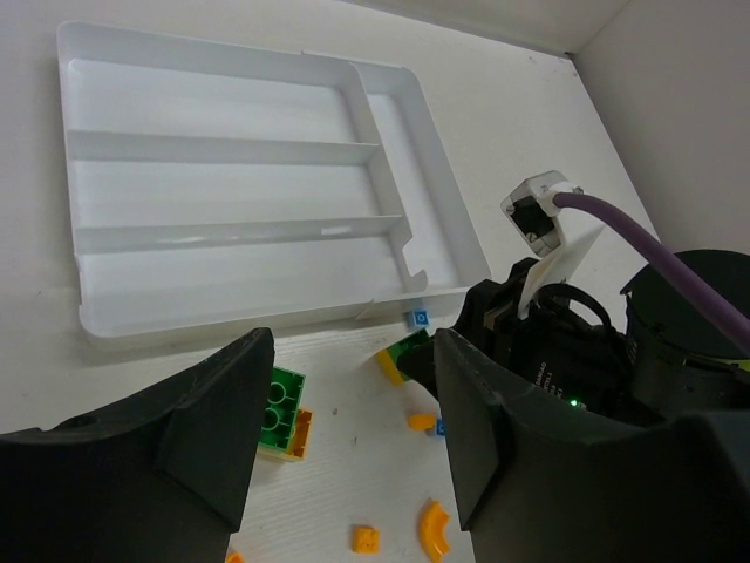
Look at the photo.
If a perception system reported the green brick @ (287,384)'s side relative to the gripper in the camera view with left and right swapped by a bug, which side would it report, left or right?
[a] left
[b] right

[b] right

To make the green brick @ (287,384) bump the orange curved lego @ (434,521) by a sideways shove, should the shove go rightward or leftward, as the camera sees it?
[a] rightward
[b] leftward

[a] rightward

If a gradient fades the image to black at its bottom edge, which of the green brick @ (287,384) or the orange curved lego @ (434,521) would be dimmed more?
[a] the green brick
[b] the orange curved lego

[b] the orange curved lego

